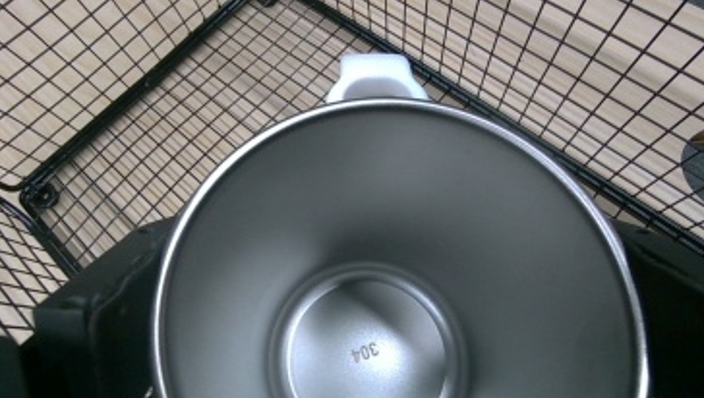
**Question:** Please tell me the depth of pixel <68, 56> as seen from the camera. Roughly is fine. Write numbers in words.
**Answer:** Twenty-six centimetres

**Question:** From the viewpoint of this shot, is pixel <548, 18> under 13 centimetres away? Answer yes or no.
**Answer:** No

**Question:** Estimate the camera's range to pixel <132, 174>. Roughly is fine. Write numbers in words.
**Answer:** Twenty-three centimetres

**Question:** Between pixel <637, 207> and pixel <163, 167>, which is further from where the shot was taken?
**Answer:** Pixel <163, 167>

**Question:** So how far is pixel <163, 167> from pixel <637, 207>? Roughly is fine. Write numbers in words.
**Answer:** Twenty-four centimetres

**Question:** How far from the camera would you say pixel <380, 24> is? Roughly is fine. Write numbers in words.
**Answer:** Twenty-five centimetres

